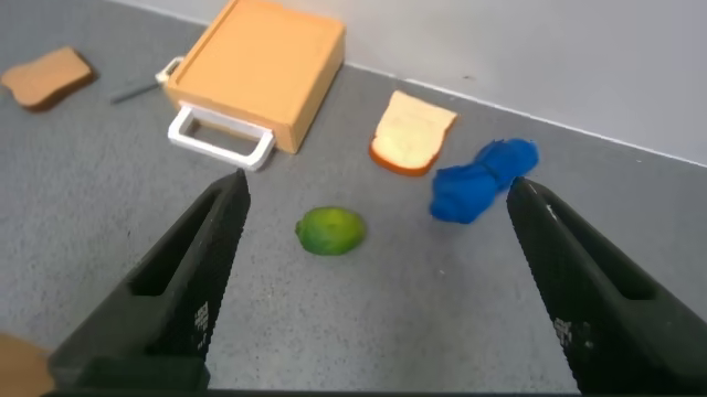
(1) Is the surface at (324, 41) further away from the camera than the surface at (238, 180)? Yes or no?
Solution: yes
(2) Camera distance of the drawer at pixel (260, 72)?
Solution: 51.4 centimeters
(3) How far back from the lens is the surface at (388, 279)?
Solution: 46.7 centimeters
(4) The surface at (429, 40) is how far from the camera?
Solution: 53.4 centimeters
